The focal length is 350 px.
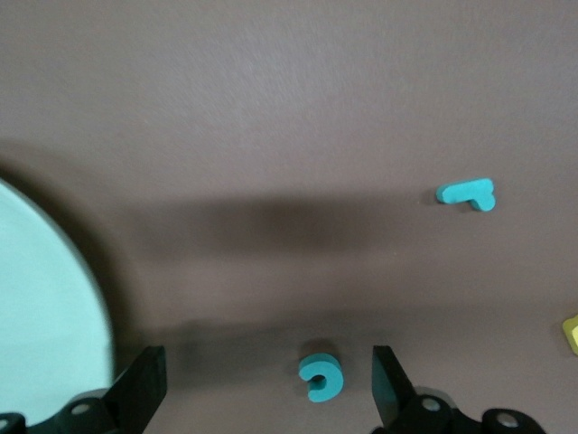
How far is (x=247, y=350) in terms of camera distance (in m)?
0.189

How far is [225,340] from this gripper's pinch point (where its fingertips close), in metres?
0.034

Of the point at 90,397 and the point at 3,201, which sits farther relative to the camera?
the point at 3,201

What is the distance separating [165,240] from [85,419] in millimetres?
91

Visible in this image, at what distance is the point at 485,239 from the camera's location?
7.11 inches

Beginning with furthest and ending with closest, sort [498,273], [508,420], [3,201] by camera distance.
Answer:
1. [498,273]
2. [3,201]
3. [508,420]

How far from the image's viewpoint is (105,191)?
0.171 metres

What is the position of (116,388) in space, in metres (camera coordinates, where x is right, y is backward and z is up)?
(-0.059, -0.116, -0.056)

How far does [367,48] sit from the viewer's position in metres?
0.163

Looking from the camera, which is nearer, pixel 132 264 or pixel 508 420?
pixel 508 420

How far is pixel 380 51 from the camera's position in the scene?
6.42 inches

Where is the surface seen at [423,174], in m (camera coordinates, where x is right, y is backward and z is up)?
(0.065, -0.174, 0.023)

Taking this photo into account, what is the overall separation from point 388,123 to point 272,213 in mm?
72

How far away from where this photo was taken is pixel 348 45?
0.162 metres

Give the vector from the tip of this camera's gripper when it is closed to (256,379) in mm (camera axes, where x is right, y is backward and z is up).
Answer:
(-9, -28, -25)

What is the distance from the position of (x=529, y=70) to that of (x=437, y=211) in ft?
0.259

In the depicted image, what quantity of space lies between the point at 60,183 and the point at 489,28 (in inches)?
8.59

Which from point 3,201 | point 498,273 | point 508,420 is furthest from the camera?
point 498,273

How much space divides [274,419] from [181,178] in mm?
143

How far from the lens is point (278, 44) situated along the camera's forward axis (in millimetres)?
162

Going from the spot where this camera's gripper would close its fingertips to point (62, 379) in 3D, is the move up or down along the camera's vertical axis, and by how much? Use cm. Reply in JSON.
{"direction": "down", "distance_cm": 2.0}

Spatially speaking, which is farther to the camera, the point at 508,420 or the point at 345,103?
the point at 345,103

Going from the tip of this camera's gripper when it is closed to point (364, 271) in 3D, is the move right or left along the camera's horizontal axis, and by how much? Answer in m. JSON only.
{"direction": "right", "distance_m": 0.048}

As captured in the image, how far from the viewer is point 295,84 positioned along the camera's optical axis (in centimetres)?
16.5

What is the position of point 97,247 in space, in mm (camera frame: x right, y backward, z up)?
(-98, -176, -13)

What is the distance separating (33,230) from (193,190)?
7.5 cm

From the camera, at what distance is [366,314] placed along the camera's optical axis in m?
0.187
